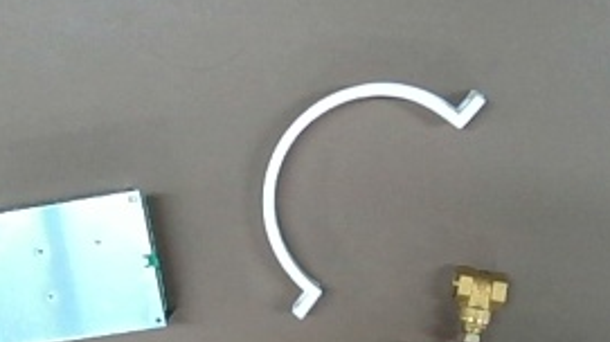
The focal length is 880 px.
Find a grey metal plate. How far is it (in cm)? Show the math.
Pixel: (68, 271)
Edge pixels: (54, 203), (76, 338)
Span in pixels = √((76 − 54)² + (338 − 203)²) = 137 px
True span ≈ 9.8 cm
Depth = focal length × true span ÷ span in pixels = 880 × 9.8 ÷ 137 = 62.9 cm
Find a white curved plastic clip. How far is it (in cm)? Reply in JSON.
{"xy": [383, 91], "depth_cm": 59.5}
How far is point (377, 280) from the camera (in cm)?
63.5
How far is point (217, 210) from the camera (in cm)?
63.5
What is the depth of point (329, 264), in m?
0.636
